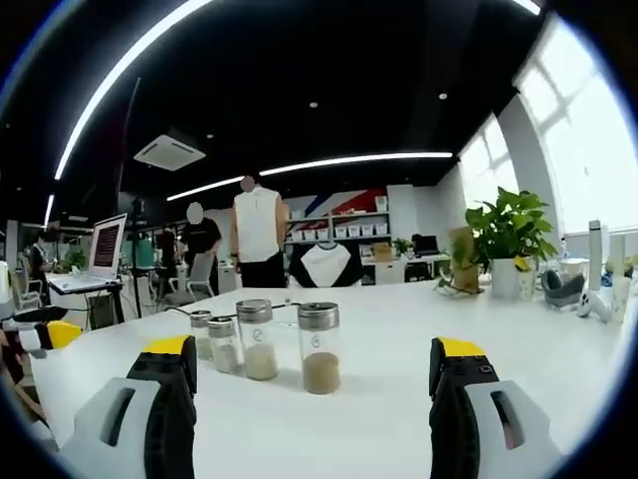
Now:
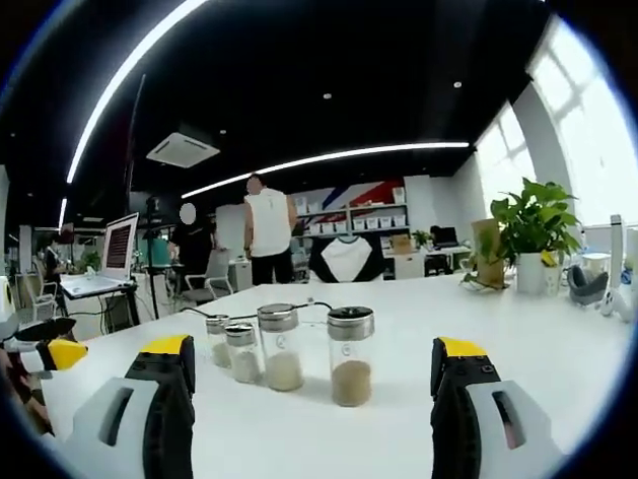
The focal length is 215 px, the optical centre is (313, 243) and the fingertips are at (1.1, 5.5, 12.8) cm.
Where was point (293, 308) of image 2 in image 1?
[270, 305]
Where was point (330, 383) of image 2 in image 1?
[301, 372]
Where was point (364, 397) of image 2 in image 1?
[334, 386]
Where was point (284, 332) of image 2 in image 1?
[260, 324]
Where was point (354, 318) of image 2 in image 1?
[320, 310]
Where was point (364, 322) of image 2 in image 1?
[329, 313]
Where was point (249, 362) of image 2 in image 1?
[228, 354]
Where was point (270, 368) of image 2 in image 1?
[248, 359]
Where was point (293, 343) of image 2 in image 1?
[269, 336]
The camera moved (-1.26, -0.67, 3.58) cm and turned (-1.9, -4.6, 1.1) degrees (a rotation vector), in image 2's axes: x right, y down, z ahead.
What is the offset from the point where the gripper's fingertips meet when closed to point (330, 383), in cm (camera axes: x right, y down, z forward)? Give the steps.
Match in image 1: (301, 372)
Lens distortion: too large to triangulate
Depth ≈ 26.6 cm
Right of the camera ≈ 2.5 cm
Down from the camera ≈ 20.6 cm
Offset = (right, down, depth) − fingertips = (2.5, 20.6, 26.6) − (1.1, 5.5, 12.8) = (1.4, 15.1, 13.8) cm
Between the fingers? no
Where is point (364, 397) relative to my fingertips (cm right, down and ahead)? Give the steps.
Match in image 1: (334, 386)
Lens distortion: too large to triangulate
Depth ≈ 21.0 cm
Right of the camera ≈ 6.4 cm
Down from the camera ≈ 19.1 cm
Offset = (right, down, depth) − fingertips = (6.4, 19.1, 21.0) − (1.1, 5.5, 12.8) = (5.3, 13.6, 8.2) cm
Between the fingers? no
